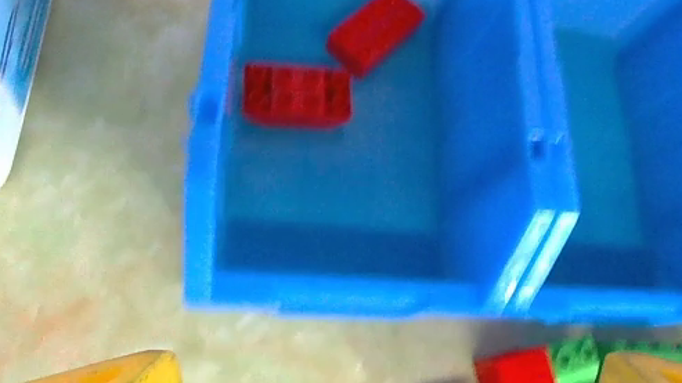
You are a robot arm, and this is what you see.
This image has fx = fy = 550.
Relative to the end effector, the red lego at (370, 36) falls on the left.
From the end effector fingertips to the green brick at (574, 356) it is 24.3 cm.
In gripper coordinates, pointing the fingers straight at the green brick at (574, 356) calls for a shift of 10.3 cm to the right and 16.3 cm down.
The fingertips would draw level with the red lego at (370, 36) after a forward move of 28.0 cm.
